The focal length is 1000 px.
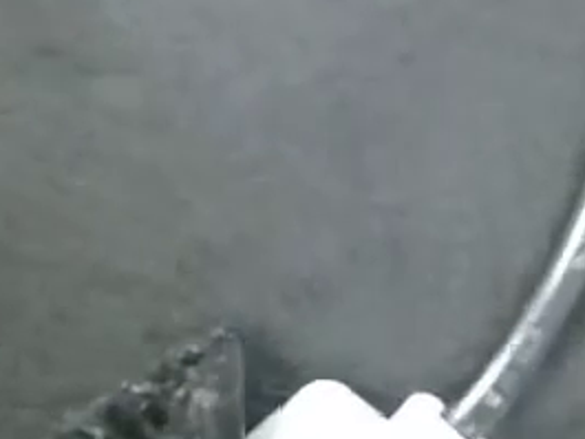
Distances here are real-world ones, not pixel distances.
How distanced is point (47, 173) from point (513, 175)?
0.062 meters

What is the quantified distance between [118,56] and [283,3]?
0.023 metres

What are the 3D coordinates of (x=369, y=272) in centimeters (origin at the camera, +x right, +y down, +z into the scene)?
(1.0, 0.7, 13.5)

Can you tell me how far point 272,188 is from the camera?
13.3 centimetres

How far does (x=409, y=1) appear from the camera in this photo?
12.5 cm

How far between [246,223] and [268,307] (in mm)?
12

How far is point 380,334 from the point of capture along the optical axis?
137 millimetres

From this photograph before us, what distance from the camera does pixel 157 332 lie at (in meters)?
0.140

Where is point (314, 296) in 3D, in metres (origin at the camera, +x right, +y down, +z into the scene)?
(0.003, 0.011, 0.137)

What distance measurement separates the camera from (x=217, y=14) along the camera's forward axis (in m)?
0.127

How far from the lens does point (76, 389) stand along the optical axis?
0.143m

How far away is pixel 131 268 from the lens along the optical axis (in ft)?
0.451

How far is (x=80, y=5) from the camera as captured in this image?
0.128m

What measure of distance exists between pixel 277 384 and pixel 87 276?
30 millimetres

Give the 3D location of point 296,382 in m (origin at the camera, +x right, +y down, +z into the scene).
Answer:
(0.001, 0.023, 0.140)

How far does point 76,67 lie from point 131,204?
0.063 ft

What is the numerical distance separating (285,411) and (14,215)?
1.80 inches

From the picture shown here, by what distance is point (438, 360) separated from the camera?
0.452 ft
